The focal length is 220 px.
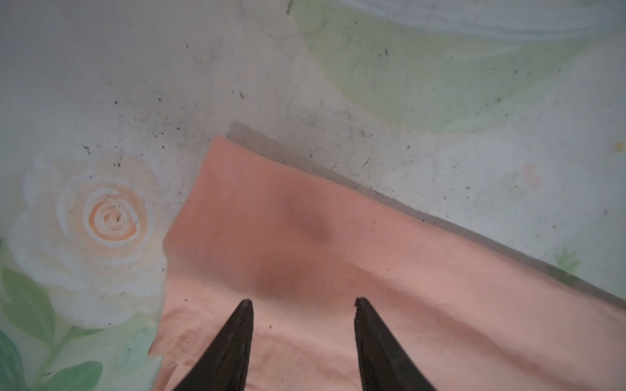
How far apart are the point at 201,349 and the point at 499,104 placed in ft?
0.73

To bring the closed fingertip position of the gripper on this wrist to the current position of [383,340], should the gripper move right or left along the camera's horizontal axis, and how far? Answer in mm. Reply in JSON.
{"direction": "right", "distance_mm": 25}

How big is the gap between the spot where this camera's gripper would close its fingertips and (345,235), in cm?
5.0

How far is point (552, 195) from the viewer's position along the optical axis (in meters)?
0.14

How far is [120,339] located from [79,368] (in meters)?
0.03

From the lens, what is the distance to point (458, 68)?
128 millimetres

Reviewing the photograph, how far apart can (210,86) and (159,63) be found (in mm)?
29

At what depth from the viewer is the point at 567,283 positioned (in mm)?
140

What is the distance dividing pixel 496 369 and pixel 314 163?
0.552 feet

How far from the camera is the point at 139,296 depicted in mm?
129

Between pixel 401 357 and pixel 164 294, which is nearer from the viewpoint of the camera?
pixel 401 357

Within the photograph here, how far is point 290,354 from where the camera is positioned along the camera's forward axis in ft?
0.44

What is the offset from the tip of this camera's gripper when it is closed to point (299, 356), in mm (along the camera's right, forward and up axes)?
(-3, 40, -45)

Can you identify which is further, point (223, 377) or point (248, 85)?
point (248, 85)

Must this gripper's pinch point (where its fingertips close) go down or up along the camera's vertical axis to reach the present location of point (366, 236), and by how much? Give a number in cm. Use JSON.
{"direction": "up", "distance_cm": 2.4}

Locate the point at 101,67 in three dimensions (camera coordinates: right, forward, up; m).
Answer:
(-0.111, 0.120, 0.062)

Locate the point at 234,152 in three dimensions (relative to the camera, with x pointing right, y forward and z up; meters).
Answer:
(-0.040, 0.126, 0.019)

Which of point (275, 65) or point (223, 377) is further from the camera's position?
point (275, 65)

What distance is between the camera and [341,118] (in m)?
0.13

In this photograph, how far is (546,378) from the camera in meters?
0.14

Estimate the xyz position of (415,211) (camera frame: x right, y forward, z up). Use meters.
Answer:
(0.067, 0.132, -0.013)

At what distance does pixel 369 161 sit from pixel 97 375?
20.1cm

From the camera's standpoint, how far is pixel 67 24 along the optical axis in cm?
11.7

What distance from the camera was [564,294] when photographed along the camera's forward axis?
13.9 cm

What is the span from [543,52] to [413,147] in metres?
0.09
